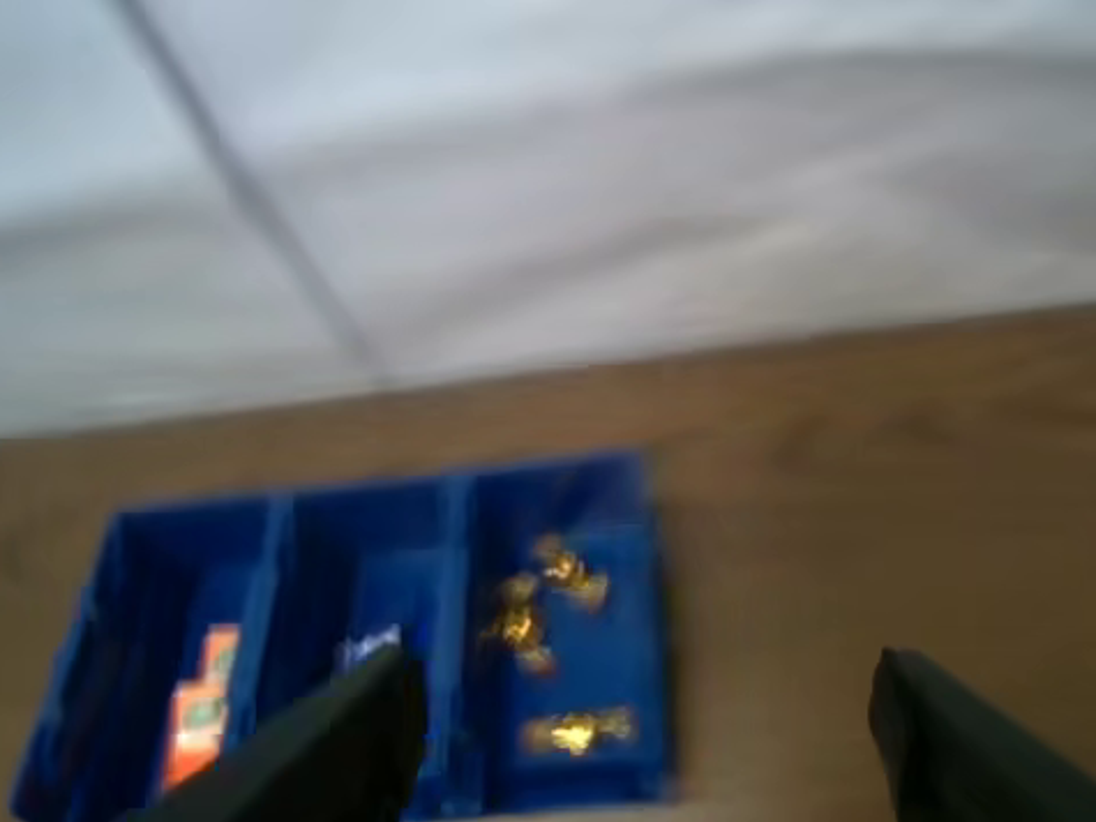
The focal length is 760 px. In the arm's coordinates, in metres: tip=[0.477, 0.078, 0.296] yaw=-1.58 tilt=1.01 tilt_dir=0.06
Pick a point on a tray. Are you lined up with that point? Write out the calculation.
Tray: pixel (134, 562)
Where the gripper would land if lowered straight down: (722, 793)
Offset right in the picture ≈ -0.308 m
Offset up in the picture ≈ 0.099 m
Picture right, in the arm's axes = (cos(yaw), sin(yaw)) = (cos(-1.58), sin(-1.58)) = (-0.009, -1.000)
Picture up, in the arm's axes = (-sin(yaw), cos(yaw)) = (1.000, -0.009)
Move = offset right × picture right + offset up × picture up = -0.308 × (-0.009, -1.000) + 0.099 × (1.000, -0.009) = (0.102, 0.307) m
New position = tip + move = (0.477, 0.078) + (0.102, 0.307) = (0.579, 0.385) m
Distance to move = √(0.102² + 0.307²) = 0.324 m
Lined up (within 0.02 m)? 0.324 ≥ 0.02, so no
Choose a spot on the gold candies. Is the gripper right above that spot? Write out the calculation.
Gold candies: pixel (522, 624)
Where the gripper would land if lowered straight down: (722, 793)
Offset right in the picture ≈ -0.109 m
Offset up in the picture ≈ 0.082 m
Picture right, in the arm's axes = (cos(yaw), sin(yaw)) = (cos(-1.58), sin(-1.58)) = (-0.009, -1.000)
Picture up, in the arm's axes = (-sin(yaw), cos(yaw)) = (1.000, -0.009)
Move = offset right × picture right + offset up × picture up = -0.109 × (-0.009, -1.000) + 0.082 × (1.000, -0.009) = (0.083, 0.108) m
New position = tip + move = (0.477, 0.078) + (0.083, 0.108) = (0.560, 0.186) m
Distance to move = √(0.083² + 0.108²) = 0.136 m
Lined up (within 0.02 m)? 0.136 ≥ 0.02, so no
